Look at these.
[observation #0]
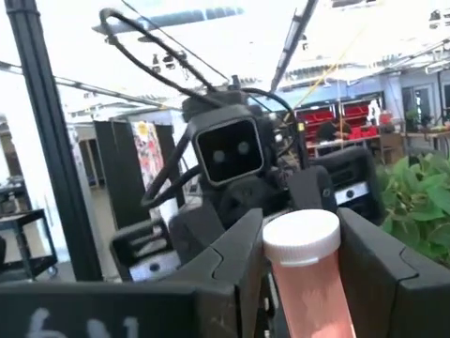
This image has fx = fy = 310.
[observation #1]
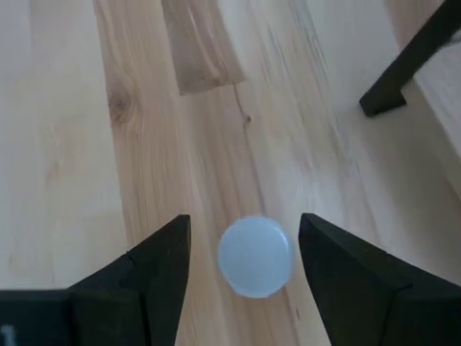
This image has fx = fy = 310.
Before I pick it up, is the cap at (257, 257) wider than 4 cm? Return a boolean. False
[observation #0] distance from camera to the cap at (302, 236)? Approximately 9.0 cm
